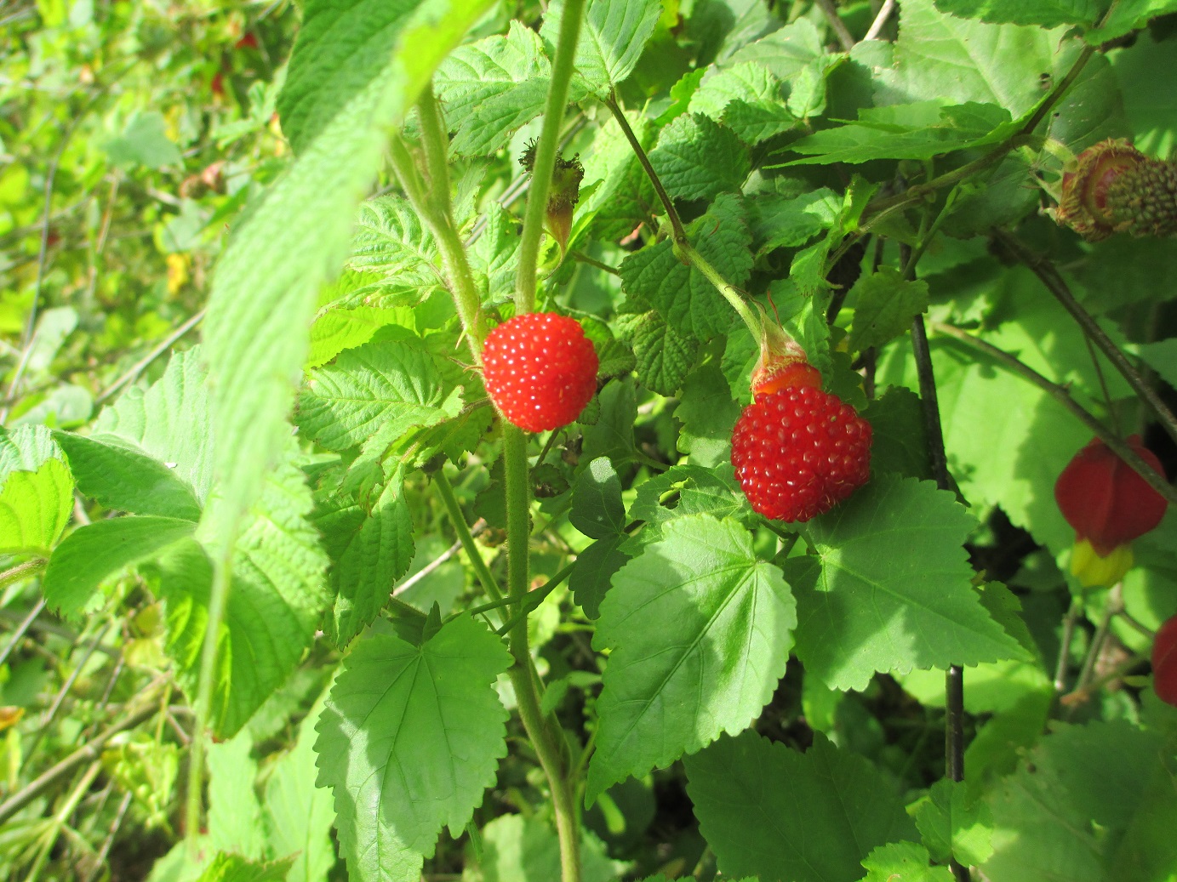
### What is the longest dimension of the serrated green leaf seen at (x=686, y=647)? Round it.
4cm

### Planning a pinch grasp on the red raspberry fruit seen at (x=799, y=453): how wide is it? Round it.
2cm

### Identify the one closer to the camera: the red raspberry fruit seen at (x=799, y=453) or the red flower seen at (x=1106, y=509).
the red raspberry fruit

